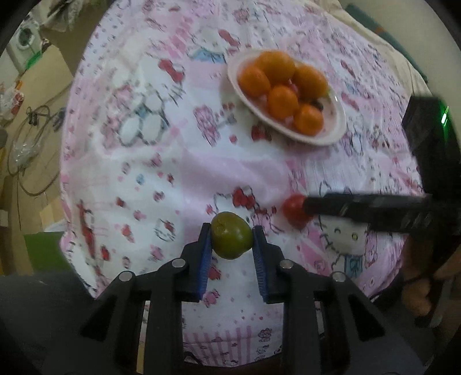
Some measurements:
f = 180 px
Question: Of the pink Hello Kitty cloth at (164, 148) and the white plate at (333, 130), which one is farther from the camera? Answer in JSON.
Answer: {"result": "white plate"}

Question: How much is the width of the green fruit at (231, 233) in centimetres? Answer in JSON.
Answer: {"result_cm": 3}

Question: From this vantage point, how far off is the green fruit at (231, 233) in centimetres? Answer in JSON.
Answer: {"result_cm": 11}

